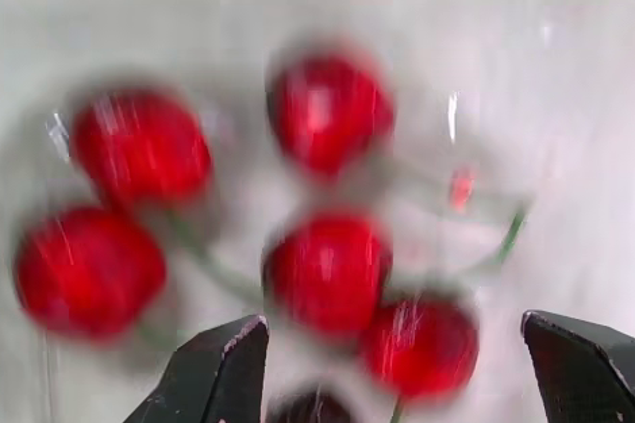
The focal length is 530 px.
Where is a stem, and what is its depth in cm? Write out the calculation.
Position in the image: (224, 276)
Endpoints: (166, 220), (259, 306)
Span in the image = √((259 − 166)² + (306 − 220)²) = 127 px
Real span ≈ 3.2 cm
Distance = focal length × real span ÷ span in the image = 530 × 3.2 ÷ 127 = 13.4 cm
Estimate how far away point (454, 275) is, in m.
0.146
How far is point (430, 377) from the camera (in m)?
0.130
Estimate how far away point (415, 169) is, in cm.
14.4
